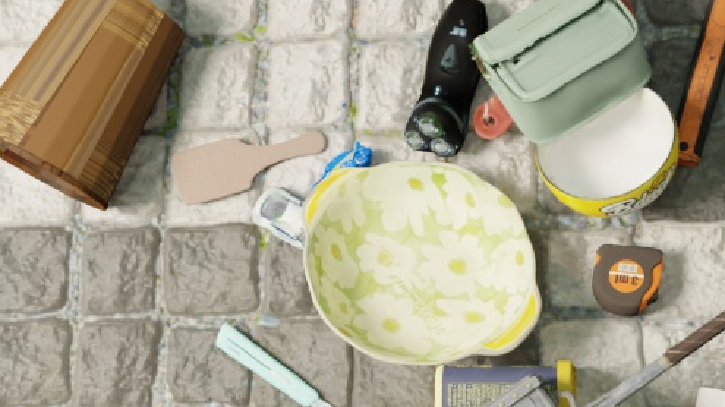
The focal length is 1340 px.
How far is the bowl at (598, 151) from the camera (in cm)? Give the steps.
Edge pixels: (547, 188), (674, 119)
Real span parallel to the image plane ≈ 12.0 cm
Apparent span = √((674 − 547)² + (188 − 119)²) = 145 px
Depth = focal length × real span / apparent span = 1340 × 12.0 / 145 = 110.9 cm
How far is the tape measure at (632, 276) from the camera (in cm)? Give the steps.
Edge pixels: (591, 279), (661, 279)
Real span parallel to the image plane ≈ 5.9 cm
Apparent span = 661 − 591 = 70 px
Depth = focal length × real span / apparent span = 1340 × 5.9 / 70 = 112.9 cm
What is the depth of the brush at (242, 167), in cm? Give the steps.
Edge pixels: (174, 181), (326, 142)
Real span parallel to the image plane ≈ 14.0 cm
Apparent span = √((326 − 174)² + (181 − 142)²) = 157 px
Depth = focal length × real span / apparent span = 1340 × 14.0 / 157 = 119.5 cm
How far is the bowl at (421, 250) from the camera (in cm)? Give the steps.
Edge pixels: (303, 262), (537, 264)
Real span parallel to the image plane ≈ 19.5 cm
Apparent span = √((537 − 303)² + (264 − 262)²) = 234 px
Depth = focal length × real span / apparent span = 1340 × 19.5 / 234 = 111.7 cm
